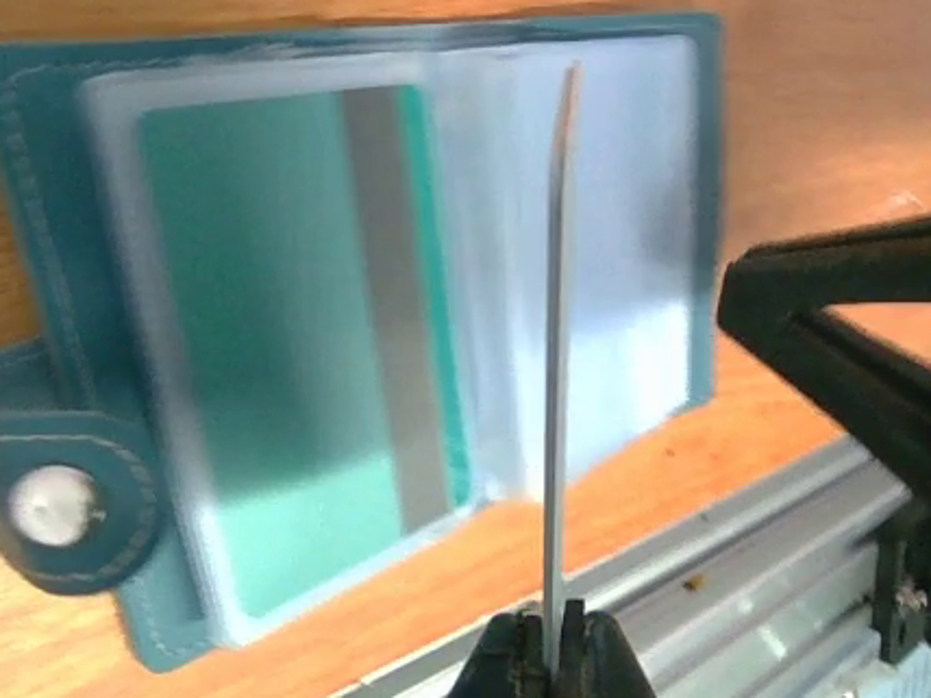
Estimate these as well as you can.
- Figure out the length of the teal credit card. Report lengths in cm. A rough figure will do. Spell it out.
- nine centimetres
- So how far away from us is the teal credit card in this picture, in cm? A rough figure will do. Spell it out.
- fifteen centimetres
